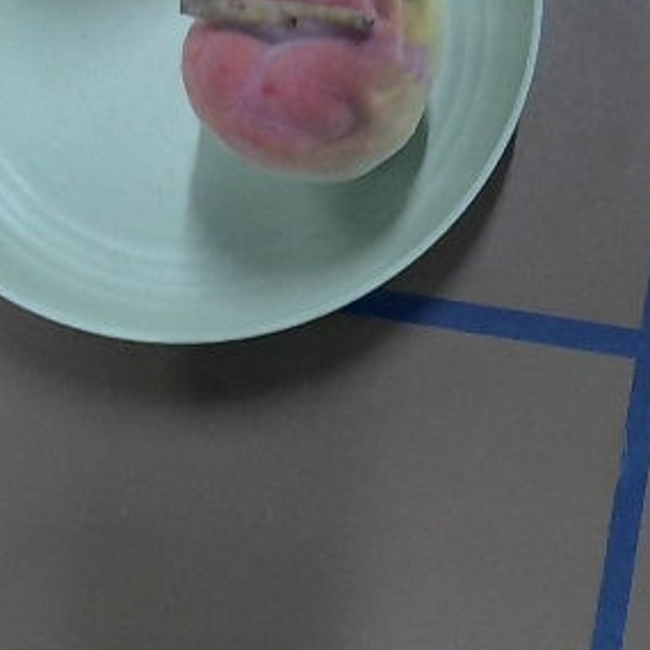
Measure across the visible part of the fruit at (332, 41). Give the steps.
Physical size ≈ 7.3 cm
Opposite edges: (183, 0), (434, 70)
Size in the image = √((434 - 183)² + (70 - 0)²) = 261 px
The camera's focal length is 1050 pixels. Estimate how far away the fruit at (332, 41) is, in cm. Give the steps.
Distance from the camera = focal length · physical size / size in the image = 1050 · 7.3 / 261 = 29.4 cm
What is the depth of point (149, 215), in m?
0.356
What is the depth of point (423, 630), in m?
0.353
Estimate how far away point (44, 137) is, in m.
0.358
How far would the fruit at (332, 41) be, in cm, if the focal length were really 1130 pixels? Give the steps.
Distance from the camera = focal length · physical size / size in the image = 1130 · 7.3 / 261 = 31.6 cm
